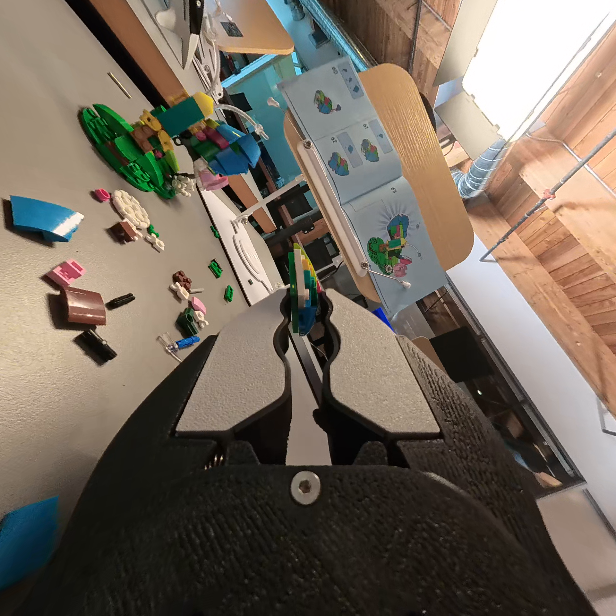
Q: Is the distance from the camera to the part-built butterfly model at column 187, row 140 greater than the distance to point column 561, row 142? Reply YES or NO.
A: NO
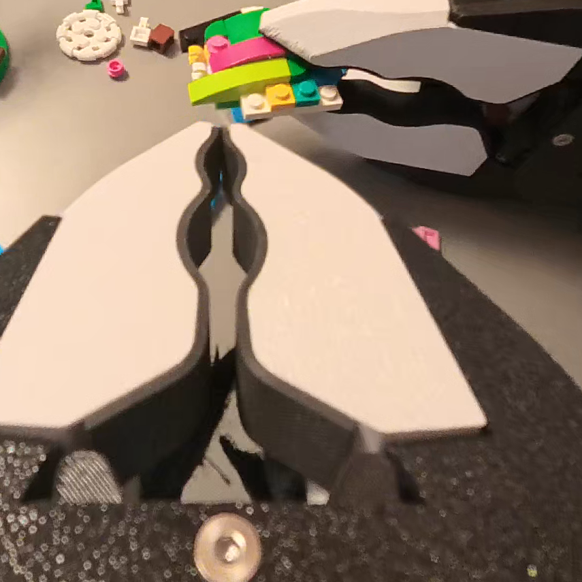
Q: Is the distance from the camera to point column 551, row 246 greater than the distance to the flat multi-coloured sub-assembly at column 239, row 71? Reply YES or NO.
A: YES
